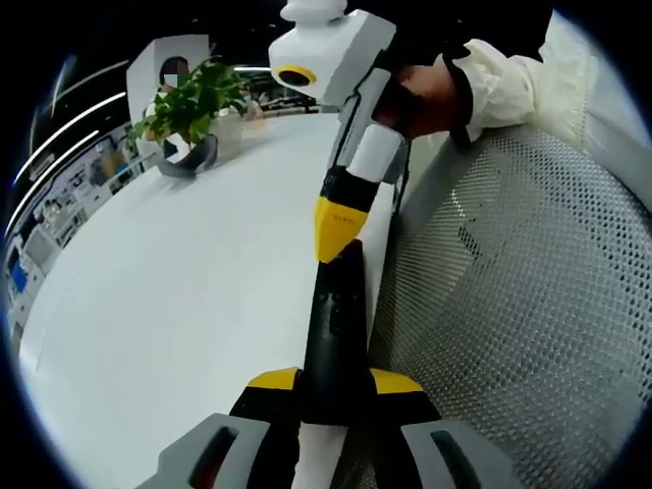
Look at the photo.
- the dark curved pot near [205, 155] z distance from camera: 43 centimeters
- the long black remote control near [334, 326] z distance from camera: 12 centimeters
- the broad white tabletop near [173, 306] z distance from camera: 16 centimeters
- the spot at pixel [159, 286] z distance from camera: 18 centimeters
